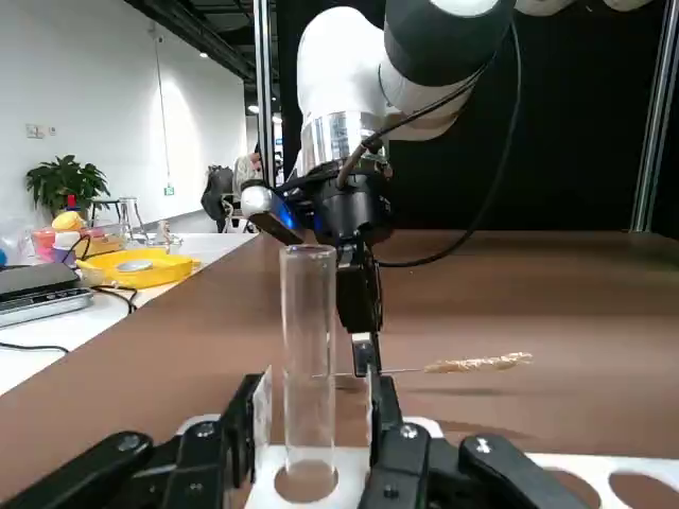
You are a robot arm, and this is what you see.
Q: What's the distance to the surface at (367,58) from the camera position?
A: 40.5 cm
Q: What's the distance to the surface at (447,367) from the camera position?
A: 41.3 cm
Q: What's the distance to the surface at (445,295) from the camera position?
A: 65.8 cm
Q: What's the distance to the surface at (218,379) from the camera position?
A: 40.3 cm
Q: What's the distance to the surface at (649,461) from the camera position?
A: 15.1 cm
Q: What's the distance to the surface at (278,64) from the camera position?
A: 124.9 cm
